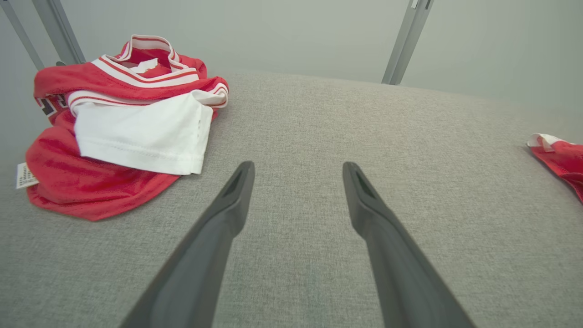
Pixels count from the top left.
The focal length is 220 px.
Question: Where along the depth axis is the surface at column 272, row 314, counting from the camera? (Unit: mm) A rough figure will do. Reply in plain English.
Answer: The scene depth at the surface at column 272, row 314 is 126mm.

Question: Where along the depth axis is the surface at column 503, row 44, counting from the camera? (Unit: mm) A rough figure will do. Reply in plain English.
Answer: The scene depth at the surface at column 503, row 44 is 713mm.

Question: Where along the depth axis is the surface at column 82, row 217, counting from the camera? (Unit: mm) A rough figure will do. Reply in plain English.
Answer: The scene depth at the surface at column 82, row 217 is 151mm.

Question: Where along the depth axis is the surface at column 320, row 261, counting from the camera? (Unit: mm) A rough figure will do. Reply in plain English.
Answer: The scene depth at the surface at column 320, row 261 is 149mm.

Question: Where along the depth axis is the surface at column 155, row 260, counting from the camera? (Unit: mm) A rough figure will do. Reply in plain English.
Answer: The scene depth at the surface at column 155, row 260 is 139mm.

